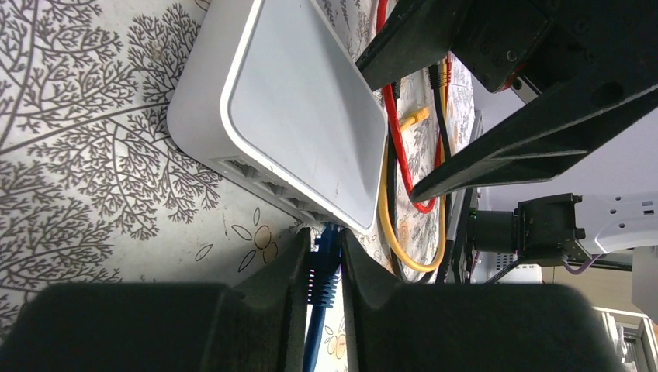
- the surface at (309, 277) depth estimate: 13.4 cm
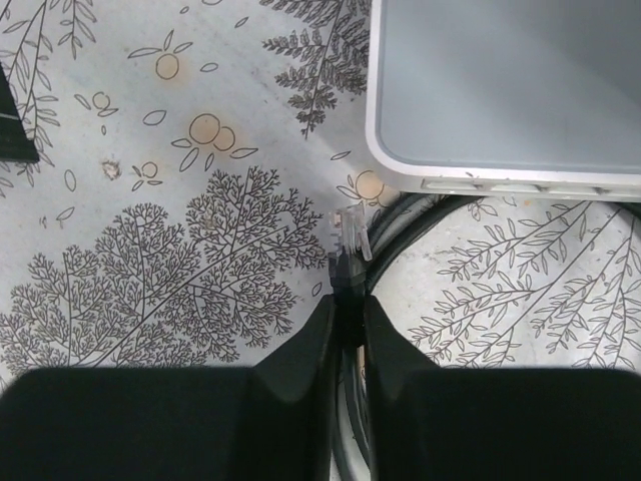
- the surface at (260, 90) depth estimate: 14.8 cm
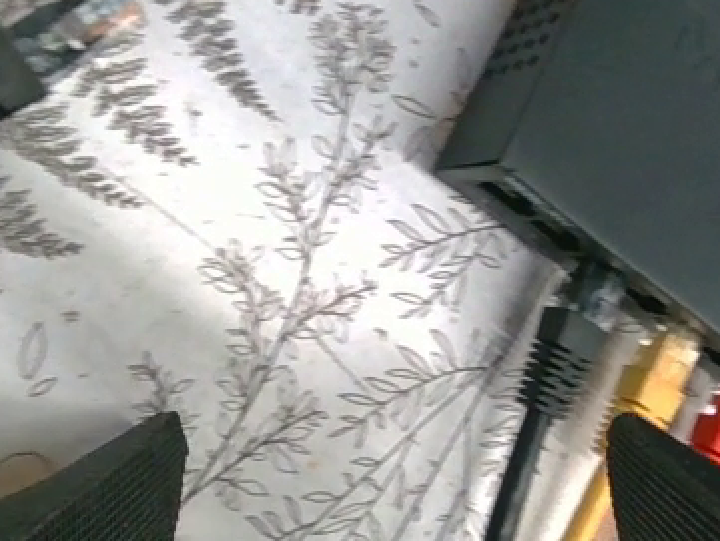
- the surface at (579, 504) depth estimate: 20.0 cm
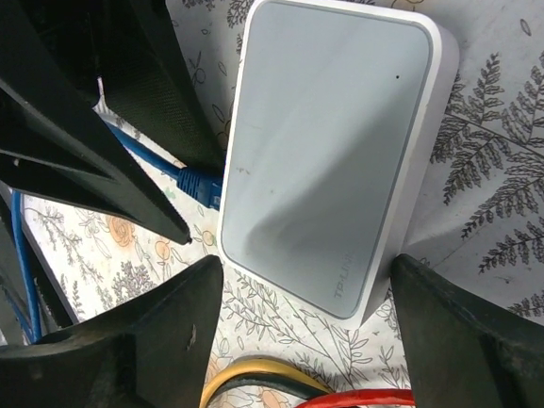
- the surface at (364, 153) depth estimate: 12.4 cm
